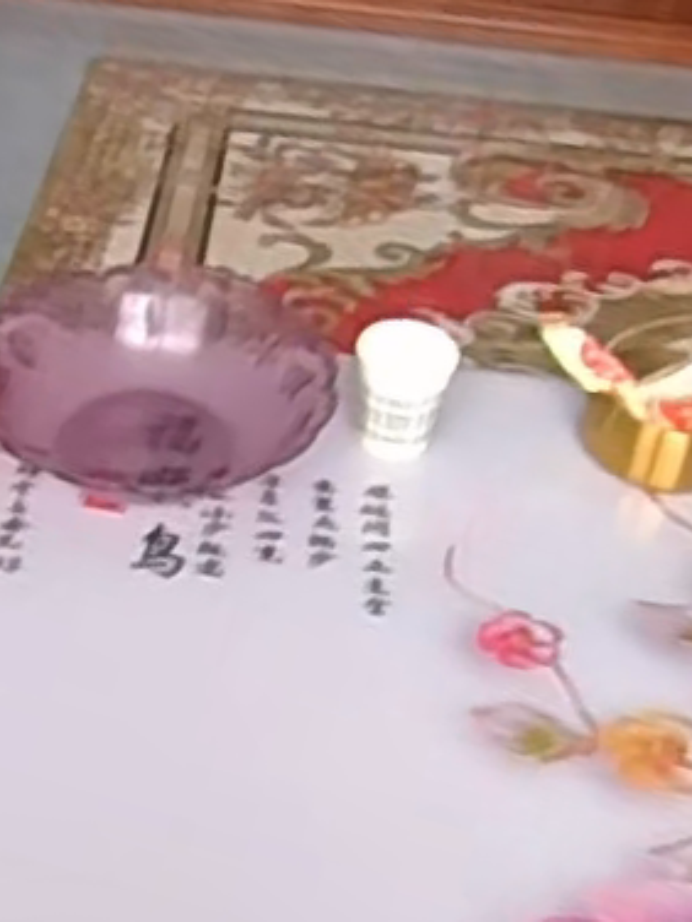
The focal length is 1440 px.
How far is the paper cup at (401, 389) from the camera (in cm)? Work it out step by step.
Edge pixels: (406, 318), (406, 460)
True span ≈ 10.2 cm
Span in the image = 460 - 318 = 142 px
Depth = focal length * true span / span in the image = 1440 * 10.2 / 142 = 103.4 cm
